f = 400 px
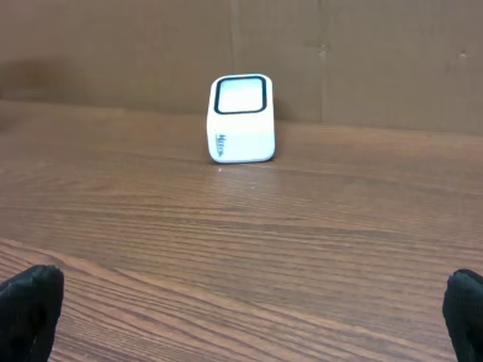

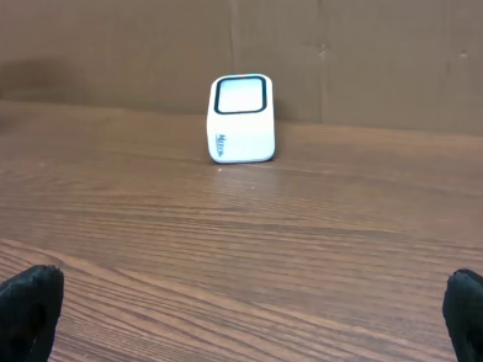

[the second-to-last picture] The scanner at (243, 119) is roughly 9.2 cm across.
